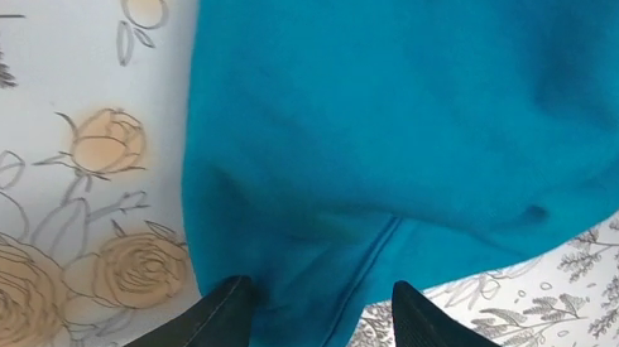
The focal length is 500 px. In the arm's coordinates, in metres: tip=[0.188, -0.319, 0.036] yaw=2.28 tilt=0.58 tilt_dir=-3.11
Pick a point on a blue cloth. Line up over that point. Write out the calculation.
Blue cloth: pixel (421, 100)
Going straight down, the gripper lands at: (306, 275)
Error right in the picture ~ 0.031 m
Error up in the picture ~ 0.054 m
Picture right, in the arm's axes = (cos(yaw), sin(yaw)) = (cos(2.28), sin(2.28)) = (-0.651, 0.759)
Picture up, in the arm's axes = (-sin(yaw), cos(yaw)) = (-0.759, -0.651)
Move = error right * picture right + error up * picture up = 0.031 * (-0.651, 0.759) + 0.054 * (-0.759, -0.651) = (-0.061, -0.012) m
Goal = tip + move = (0.188, -0.319) + (-0.061, -0.012) = (0.127, -0.331) m
Length of the move = sqrt((-0.061)**2 + (-0.012)**2) = 0.062 m
Lined up to begin with (within 0.02 m)? 0.062 >= 0.02, so no
